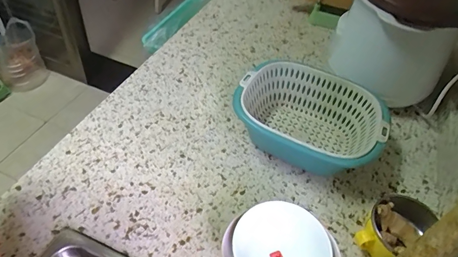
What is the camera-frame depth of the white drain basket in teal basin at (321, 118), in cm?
57.3
